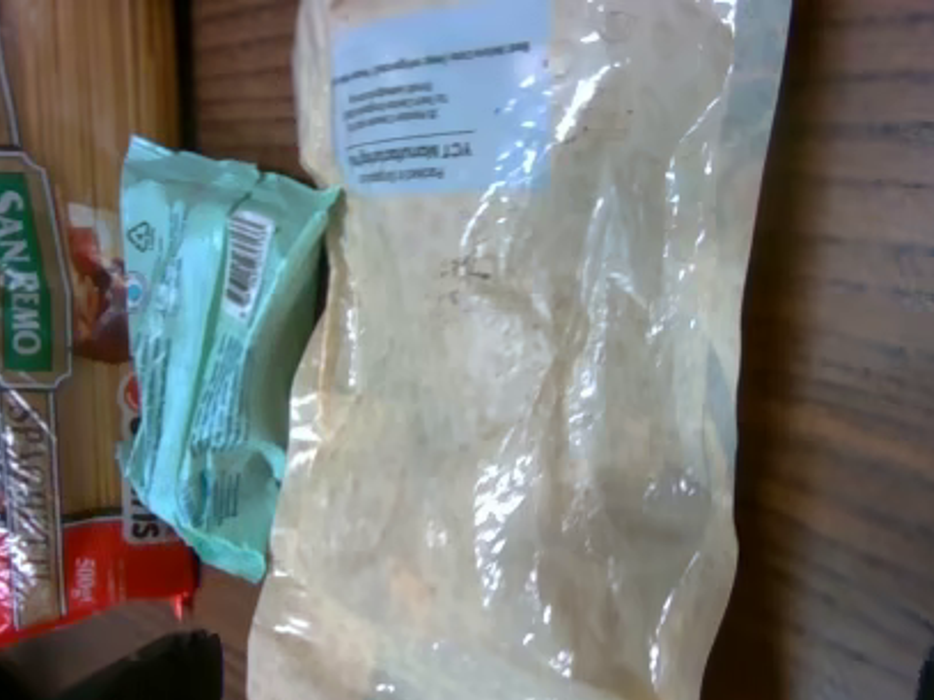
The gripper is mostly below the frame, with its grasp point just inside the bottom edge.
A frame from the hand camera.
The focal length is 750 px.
1. what's the forward distance to the green packet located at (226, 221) from the fingertips along the gripper's axis
Give it in centimetres. Round it. Just the number.
14
2. From the jaws, how far left or right is the green packet (centimetres)? Round it.
left 10
3. The green packet - up or down from the tool axis in the wrist image?
up
